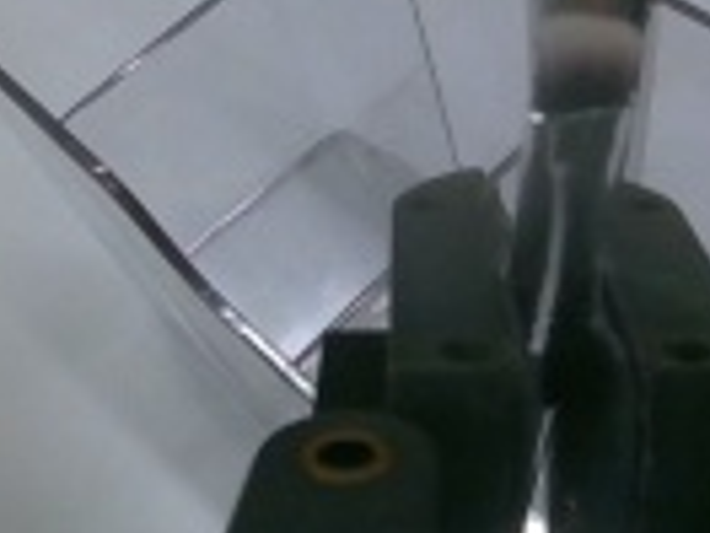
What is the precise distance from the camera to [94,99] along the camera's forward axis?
0.15 meters

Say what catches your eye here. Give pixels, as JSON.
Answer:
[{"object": "clear organizer", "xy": [94, 13]}]

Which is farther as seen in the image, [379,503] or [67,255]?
[67,255]

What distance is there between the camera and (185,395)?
0.775 ft

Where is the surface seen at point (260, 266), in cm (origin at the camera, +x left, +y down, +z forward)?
(1.9, 0.0, 23.8)

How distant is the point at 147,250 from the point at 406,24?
0.200 feet

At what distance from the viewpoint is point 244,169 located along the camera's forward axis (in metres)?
0.19

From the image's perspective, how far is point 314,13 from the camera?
17.2 centimetres

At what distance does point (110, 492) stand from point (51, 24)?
3.61 inches

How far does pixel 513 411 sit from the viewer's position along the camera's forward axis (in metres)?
0.08

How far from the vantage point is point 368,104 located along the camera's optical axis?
0.659 feet

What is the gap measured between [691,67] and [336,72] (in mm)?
76

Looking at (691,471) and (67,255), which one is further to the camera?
(67,255)

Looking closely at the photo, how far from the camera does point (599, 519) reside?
8.6 centimetres

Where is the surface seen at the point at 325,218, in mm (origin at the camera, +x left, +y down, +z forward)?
(6, -10, 240)

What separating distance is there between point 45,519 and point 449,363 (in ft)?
0.56

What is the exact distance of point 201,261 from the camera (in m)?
0.24
